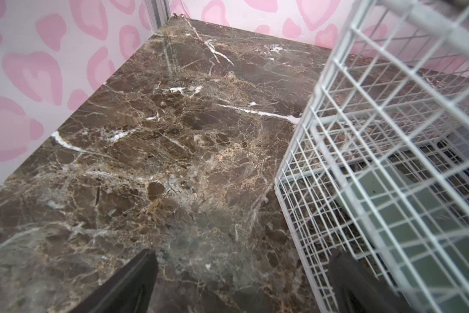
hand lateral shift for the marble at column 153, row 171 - Left 0.088 m.
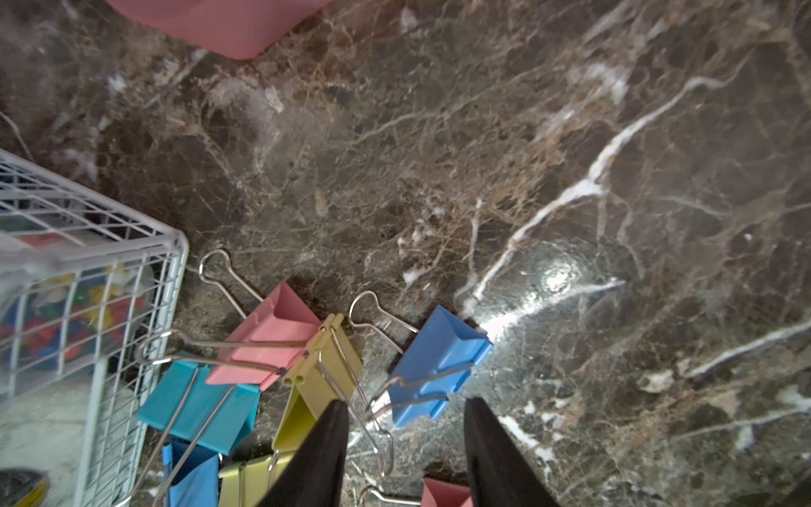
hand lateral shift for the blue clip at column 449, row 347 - Right 0.020 m.
